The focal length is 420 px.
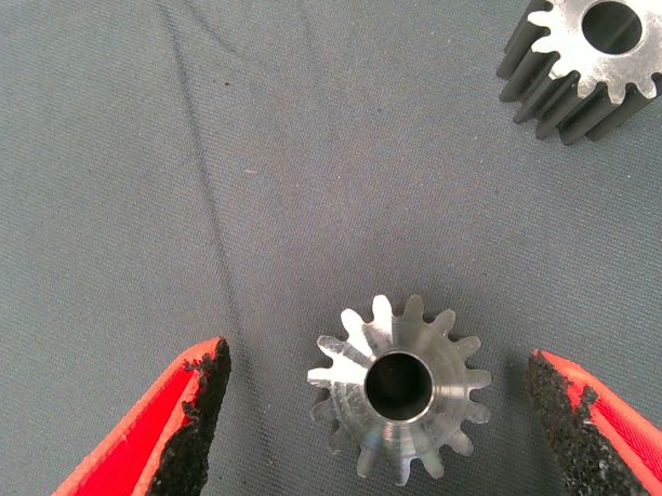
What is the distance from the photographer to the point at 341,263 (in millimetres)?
122

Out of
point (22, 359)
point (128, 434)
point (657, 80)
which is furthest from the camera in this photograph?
point (22, 359)

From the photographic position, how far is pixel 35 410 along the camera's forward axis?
12.1 centimetres

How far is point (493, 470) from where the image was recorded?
0.109m

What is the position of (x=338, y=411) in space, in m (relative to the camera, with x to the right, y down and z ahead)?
(0.002, 0.036, 0.092)

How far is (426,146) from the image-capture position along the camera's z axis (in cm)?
12.7

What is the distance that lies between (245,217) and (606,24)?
11.2 cm

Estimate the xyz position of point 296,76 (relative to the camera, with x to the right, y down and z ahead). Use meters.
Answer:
(-0.011, -0.054, 0.134)

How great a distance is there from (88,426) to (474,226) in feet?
0.409

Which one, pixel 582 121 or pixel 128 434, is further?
pixel 582 121

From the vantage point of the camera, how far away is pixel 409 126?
12.8 cm

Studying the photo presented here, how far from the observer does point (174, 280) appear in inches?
4.89

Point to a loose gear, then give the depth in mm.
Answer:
(400,384), 101 mm

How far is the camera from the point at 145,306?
0.405 ft

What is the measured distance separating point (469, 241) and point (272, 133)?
68 mm

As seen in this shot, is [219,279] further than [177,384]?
Yes

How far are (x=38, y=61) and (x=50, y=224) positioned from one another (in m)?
0.057

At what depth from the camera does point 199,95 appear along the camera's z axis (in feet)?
0.443
